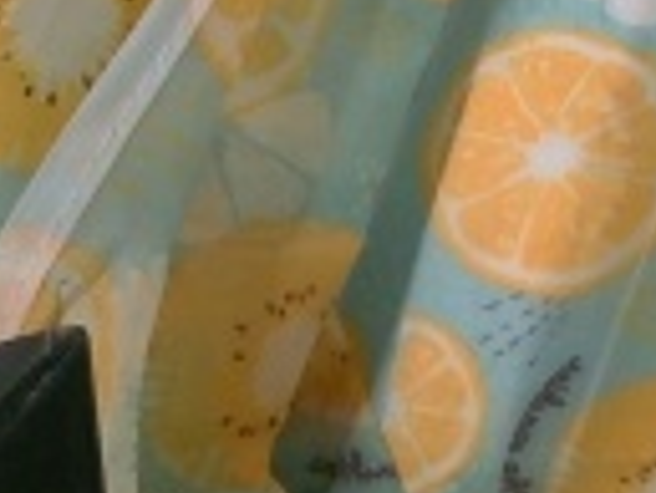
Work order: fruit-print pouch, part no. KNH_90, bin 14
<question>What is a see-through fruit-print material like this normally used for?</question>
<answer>Sheer printed material like this is typically used for pouches, bags or light covers.</answer>
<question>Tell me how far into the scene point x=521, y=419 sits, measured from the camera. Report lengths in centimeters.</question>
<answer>19.6 centimeters</answer>
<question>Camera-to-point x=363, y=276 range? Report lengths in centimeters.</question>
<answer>20.8 centimeters</answer>
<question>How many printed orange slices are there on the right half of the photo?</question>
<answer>two clear ones</answer>
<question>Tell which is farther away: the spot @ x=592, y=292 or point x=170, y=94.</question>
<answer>The spot @ x=592, y=292</answer>
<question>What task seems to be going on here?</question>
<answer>It's not clear from this close-up, but the gripper may be about to handle the fruit-print material.</answer>
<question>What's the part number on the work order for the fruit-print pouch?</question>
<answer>KNH_90</answer>
